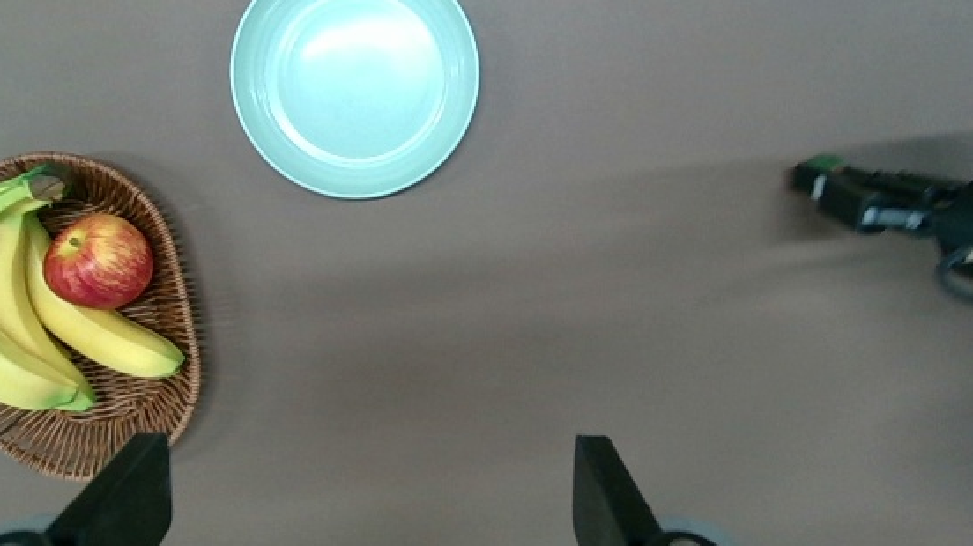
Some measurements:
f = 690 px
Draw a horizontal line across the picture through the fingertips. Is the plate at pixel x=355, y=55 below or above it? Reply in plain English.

The plate at pixel x=355, y=55 appears above the fingertips in the picture.

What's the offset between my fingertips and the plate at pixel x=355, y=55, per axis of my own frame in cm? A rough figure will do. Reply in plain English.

4 cm to the left, 14 cm up and 41 cm forward, gripper frame.

